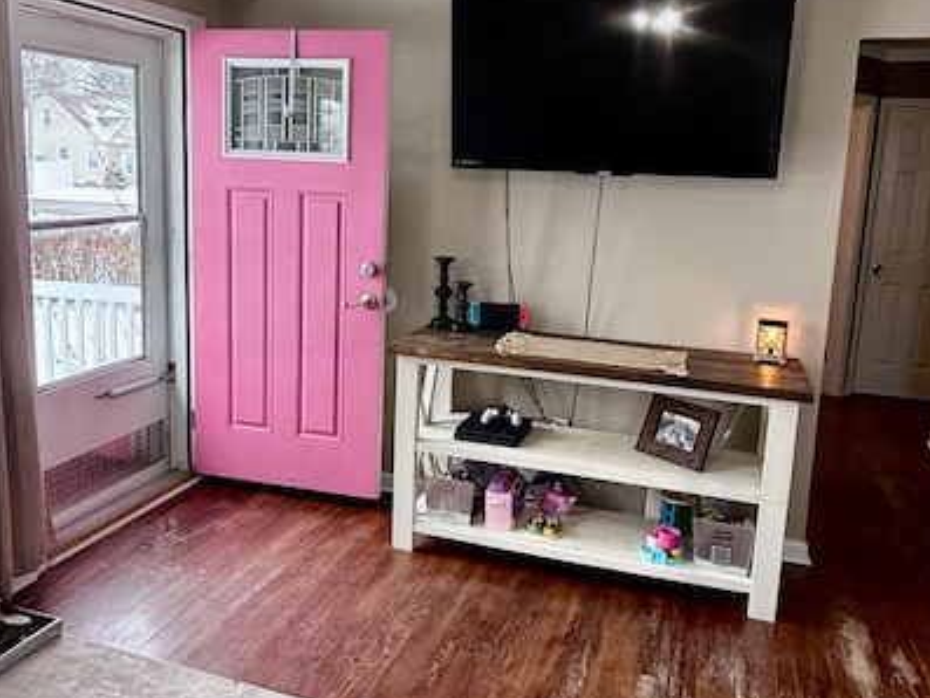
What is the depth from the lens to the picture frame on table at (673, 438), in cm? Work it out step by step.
Edges: (643, 420), (714, 443)
True size across the line of sight ≈ 27.1 cm
Size in pixels = √((714 - 643)² + (443 - 420)²) = 75 px
Focal length ≈ 800 px
Distance = focal length × true size / size in pixels = 800 × 27.1 / 75 = 289.1 cm
